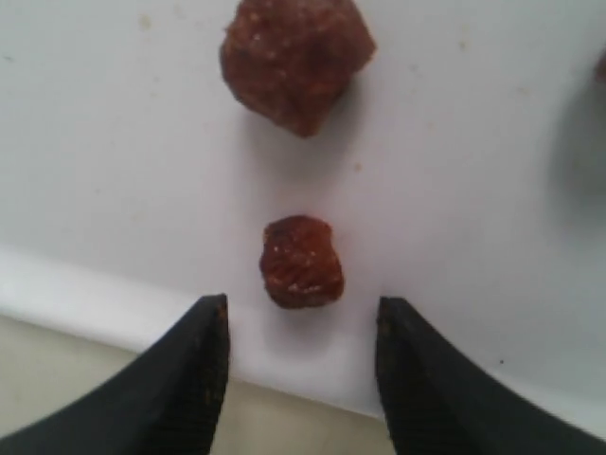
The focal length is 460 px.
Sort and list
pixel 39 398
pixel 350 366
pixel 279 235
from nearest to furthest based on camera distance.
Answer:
pixel 279 235, pixel 350 366, pixel 39 398

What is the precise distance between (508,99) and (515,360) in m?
0.070

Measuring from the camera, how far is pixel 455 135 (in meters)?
0.101

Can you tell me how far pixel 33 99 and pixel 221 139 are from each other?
5.1 cm

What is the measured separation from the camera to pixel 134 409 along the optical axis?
0.225ft

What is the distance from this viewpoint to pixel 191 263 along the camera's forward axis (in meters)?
0.132

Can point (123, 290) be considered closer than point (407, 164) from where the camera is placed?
No

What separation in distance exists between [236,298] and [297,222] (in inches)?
1.48

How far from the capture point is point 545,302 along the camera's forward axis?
0.375 ft

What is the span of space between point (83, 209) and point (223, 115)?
0.174 feet

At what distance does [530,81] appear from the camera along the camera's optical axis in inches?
3.67

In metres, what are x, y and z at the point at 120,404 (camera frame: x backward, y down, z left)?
(-0.070, 0.029, 0.027)

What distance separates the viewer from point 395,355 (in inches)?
4.12

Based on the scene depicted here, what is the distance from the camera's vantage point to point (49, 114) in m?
0.121

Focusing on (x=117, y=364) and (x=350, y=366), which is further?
(x=117, y=364)

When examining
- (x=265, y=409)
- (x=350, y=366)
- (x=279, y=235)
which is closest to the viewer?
(x=279, y=235)

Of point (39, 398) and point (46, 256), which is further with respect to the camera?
point (39, 398)

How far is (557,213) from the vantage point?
104mm

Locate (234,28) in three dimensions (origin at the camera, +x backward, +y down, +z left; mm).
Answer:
(-80, -30, 11)

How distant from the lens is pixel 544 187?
0.102 m

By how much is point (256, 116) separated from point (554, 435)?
8.2 cm

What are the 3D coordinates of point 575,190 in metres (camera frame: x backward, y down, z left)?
(-0.101, -0.003, -0.059)

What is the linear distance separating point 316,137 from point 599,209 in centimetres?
6.3
